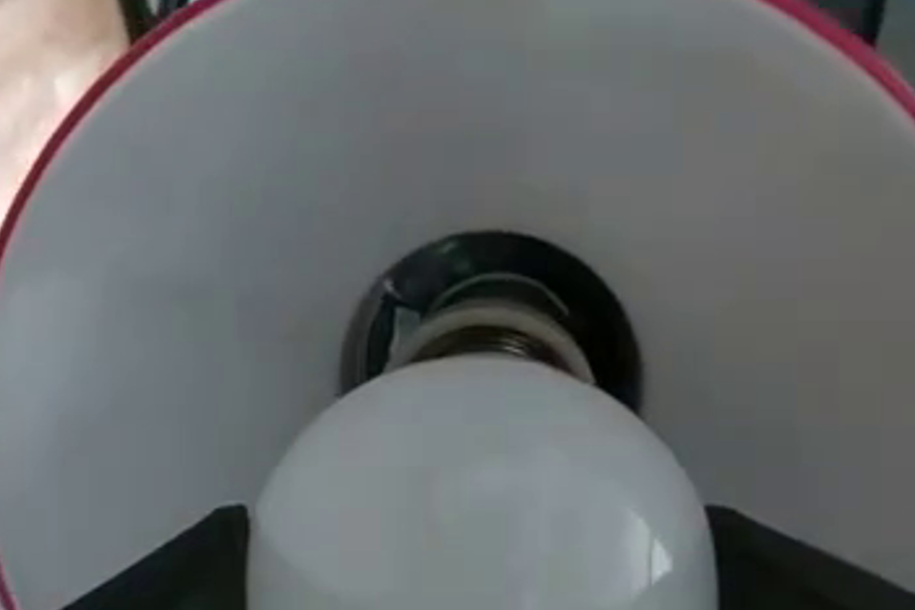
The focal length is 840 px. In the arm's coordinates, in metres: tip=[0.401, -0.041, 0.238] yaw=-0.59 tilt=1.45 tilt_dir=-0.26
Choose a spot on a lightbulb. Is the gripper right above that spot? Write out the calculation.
Lightbulb: at (478, 595)
Where the gripper would land: (473, 538)
Offset right in the picture ≈ -0.024 m
Offset up in the picture ≈ -0.002 m
Picture right, in the arm's axes = (cos(yaw), sin(yaw)) = (cos(-0.59), sin(-0.59)) = (0.831, -0.556)
Picture up, in the arm's axes = (-sin(yaw), cos(yaw)) = (0.556, 0.831)
Move = offset right × picture right + offset up × picture up = -0.024 × (0.831, -0.556) + (-0.002) × (0.556, 0.831) = (-0.021, 0.012) m
Goal = tip + move = (0.401, -0.041) + (-0.021, 0.012) = (0.380, -0.029) m
Length of the move = √((-0.021)² + 0.012²) = 0.024 m
Lined up (within 0.02 m)? 0.024 ≥ 0.02, so no
